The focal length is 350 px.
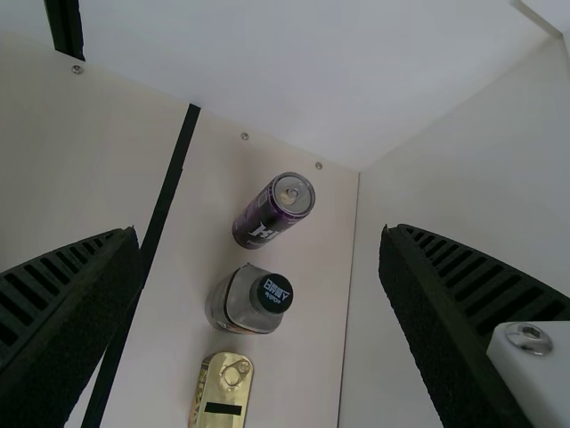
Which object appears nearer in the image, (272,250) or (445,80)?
(445,80)

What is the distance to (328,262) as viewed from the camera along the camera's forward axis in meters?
0.564

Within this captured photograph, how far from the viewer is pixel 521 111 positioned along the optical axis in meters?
0.368

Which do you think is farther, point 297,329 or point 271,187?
point 297,329

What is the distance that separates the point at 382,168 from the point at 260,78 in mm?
250

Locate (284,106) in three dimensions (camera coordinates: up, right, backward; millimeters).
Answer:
(162, -2, -530)

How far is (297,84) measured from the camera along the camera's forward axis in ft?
1.596

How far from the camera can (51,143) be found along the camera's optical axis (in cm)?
44.8

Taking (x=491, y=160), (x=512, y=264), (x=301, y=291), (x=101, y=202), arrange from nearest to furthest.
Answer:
(x=512, y=264) < (x=491, y=160) < (x=101, y=202) < (x=301, y=291)

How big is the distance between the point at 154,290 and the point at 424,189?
37.9cm

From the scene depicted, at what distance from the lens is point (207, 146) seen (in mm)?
540

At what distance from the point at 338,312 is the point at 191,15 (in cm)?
45.4

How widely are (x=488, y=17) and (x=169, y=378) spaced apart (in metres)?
0.534

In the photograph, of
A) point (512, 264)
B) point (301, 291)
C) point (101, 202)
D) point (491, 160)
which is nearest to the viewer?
point (512, 264)

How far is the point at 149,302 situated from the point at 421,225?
36.2 centimetres

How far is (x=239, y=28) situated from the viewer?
0.422m

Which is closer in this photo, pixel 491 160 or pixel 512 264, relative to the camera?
pixel 512 264

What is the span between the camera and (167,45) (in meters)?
0.459

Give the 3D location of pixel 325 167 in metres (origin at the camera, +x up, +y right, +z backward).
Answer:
(0.082, 0.071, -0.625)

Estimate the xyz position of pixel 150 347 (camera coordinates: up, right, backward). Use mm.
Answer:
(-161, -163, -419)

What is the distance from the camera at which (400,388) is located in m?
0.407

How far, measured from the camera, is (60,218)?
1.389 feet

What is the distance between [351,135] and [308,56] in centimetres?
16.1
